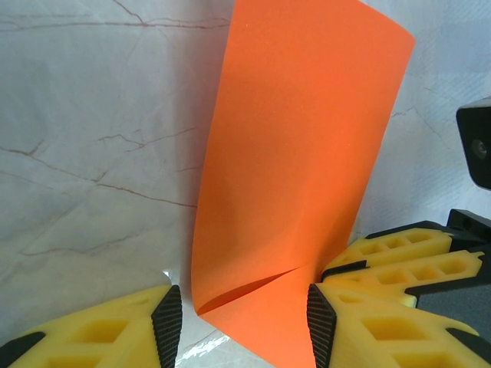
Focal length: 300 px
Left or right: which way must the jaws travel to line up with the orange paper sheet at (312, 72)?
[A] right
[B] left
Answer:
A
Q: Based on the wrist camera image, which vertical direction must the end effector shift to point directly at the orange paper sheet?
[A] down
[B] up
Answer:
B
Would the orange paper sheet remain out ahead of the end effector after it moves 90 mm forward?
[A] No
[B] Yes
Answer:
A
